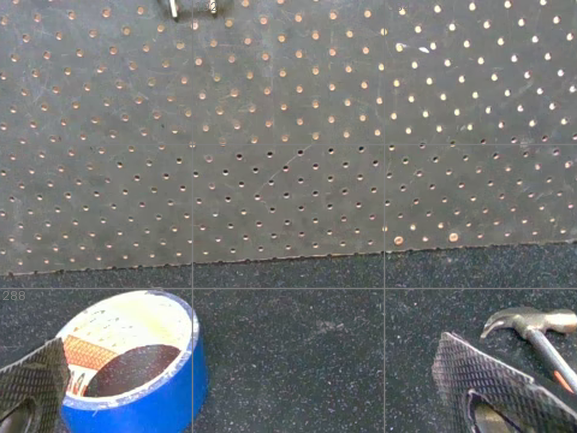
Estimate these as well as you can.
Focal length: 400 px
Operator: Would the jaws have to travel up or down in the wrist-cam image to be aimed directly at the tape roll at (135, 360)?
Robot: down
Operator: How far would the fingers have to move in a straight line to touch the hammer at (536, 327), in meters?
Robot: 0.256 m
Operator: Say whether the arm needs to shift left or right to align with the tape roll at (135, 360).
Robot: left
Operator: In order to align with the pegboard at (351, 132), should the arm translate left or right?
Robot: right
